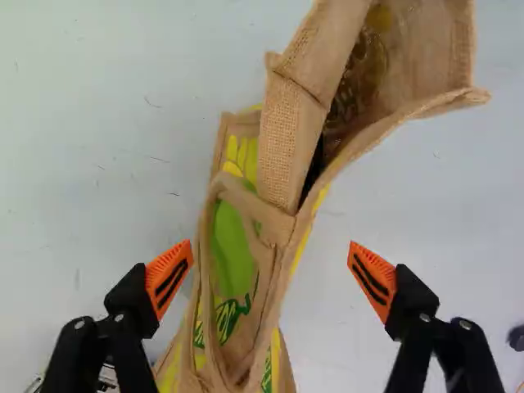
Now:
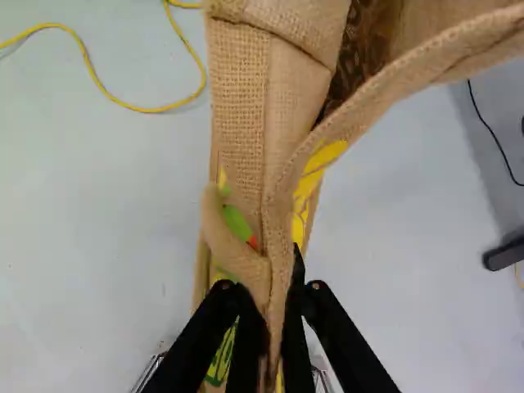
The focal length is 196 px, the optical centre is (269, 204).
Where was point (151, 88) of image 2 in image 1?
out of view
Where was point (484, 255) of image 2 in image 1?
[512, 332]
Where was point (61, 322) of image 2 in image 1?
out of view
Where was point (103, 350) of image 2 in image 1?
out of view
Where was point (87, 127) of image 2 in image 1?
out of view
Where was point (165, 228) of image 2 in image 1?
[90, 187]
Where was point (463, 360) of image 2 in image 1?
out of view
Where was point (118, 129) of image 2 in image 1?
out of view
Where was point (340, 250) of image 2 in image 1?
[354, 288]
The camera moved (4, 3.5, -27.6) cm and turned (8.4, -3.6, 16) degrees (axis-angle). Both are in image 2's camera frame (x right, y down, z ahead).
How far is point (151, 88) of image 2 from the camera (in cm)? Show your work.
Same point in image 1: out of view, so can't triangulate
Estimated depth ≈ 63.7 cm
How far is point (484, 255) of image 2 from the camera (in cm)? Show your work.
Same point in image 1: (512, 332)
Lens distortion: too large to triangulate
Estimated depth ≈ 73.6 cm
